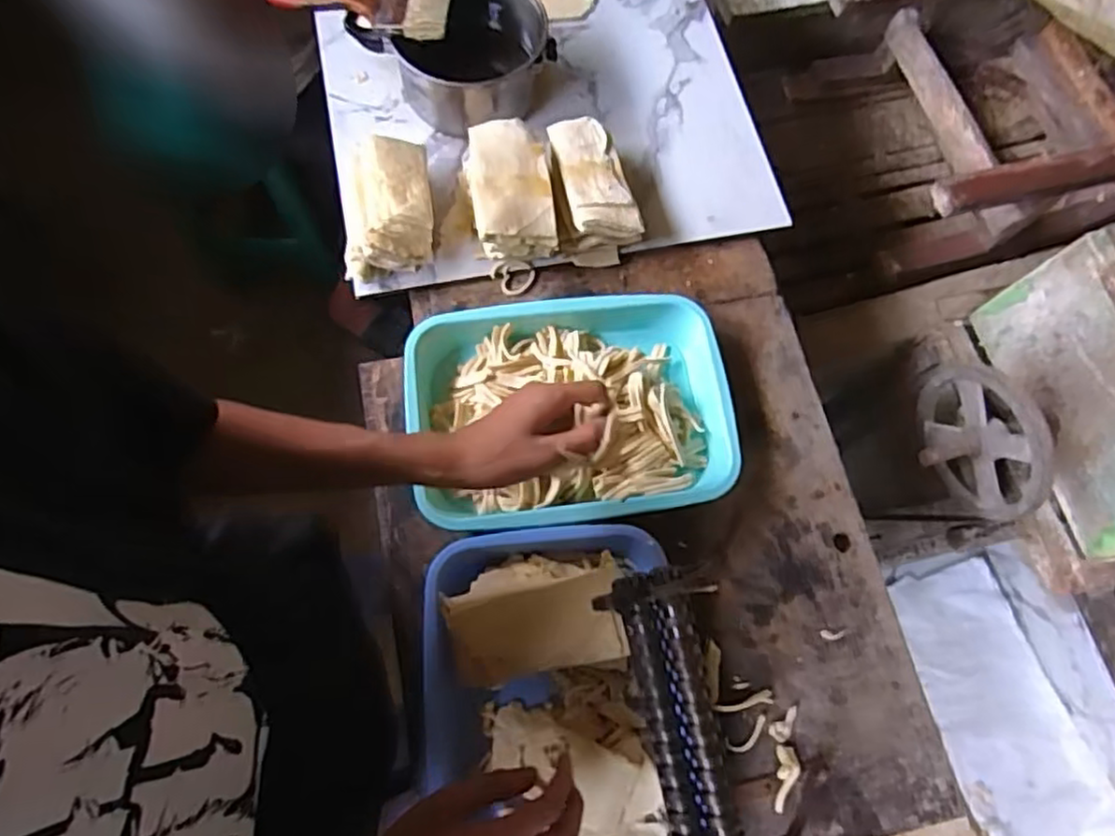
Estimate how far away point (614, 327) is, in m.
0.658
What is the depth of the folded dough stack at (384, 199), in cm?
70.9
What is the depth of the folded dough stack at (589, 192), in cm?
74.2
